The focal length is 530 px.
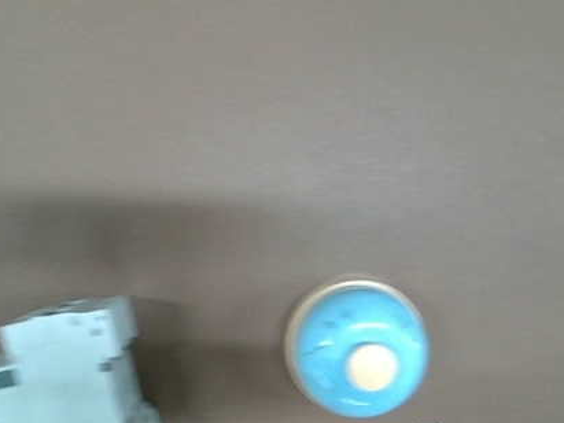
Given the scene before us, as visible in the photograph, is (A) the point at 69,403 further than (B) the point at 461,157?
No

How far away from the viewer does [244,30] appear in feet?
0.81

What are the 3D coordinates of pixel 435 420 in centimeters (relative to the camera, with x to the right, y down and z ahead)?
(7.7, 10.5, 25.8)

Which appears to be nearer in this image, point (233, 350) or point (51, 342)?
point (51, 342)

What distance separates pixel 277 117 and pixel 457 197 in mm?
94

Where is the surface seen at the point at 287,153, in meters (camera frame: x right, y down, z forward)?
(0.003, -0.027, 0.250)

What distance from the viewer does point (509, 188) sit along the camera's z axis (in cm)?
25.8

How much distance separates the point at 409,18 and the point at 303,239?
0.12 m

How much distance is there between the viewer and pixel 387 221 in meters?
0.25

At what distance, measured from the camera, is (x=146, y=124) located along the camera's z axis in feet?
0.81

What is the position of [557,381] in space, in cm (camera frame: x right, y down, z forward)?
(14.1, 8.6, 26.1)

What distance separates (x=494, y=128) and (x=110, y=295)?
0.654 feet

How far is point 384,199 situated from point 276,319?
0.08 metres

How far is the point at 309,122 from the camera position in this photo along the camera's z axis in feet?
0.82

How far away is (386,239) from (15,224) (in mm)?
172

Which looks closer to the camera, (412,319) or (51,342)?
(51,342)

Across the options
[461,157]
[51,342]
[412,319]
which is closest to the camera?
[51,342]

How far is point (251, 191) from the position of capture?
0.820ft

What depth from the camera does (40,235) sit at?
24.4cm

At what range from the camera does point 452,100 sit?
10.03 inches

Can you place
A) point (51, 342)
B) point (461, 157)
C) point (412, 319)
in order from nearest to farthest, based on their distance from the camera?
point (51, 342) < point (412, 319) < point (461, 157)

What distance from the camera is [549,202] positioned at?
0.850 ft

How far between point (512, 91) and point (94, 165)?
0.20m
